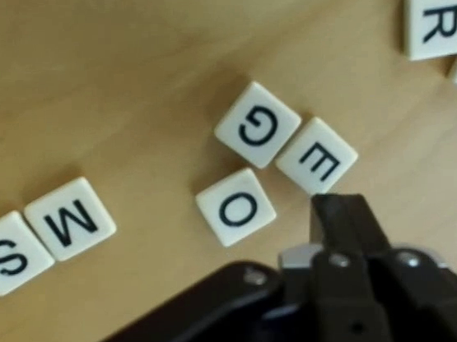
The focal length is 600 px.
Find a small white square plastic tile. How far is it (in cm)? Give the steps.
Pixel: (70, 219)
Opposite edges: (40, 237), (101, 201)
Size in pixels = sqrt((101 - 40)^2 + (237 - 201)^2) = 71 px
Physical size: about 1.9 cm
Distance = focal length * physical size / size in pixels = 600 * 1.9 / 71 = 16.1 cm
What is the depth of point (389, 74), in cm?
17.7
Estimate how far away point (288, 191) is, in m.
0.18
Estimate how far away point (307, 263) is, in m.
0.14
